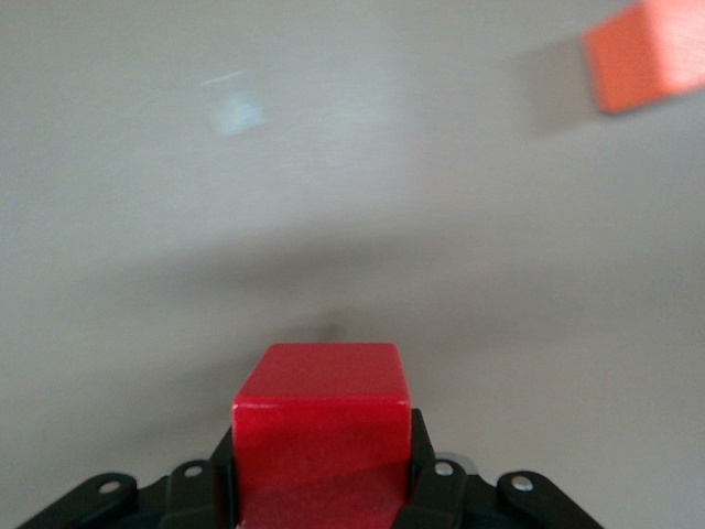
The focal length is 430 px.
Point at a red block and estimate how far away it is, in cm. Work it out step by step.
Location: (322, 410)
Edges: (234, 436), (410, 436)
Span in the image = 410 - 234 = 176 px
Actual span: about 4.8 cm
Distance = focal length * actual span / span in the image = 430 * 4.8 / 176 = 11.7 cm
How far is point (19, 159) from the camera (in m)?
0.219
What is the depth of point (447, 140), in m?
0.247
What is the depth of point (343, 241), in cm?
24.8
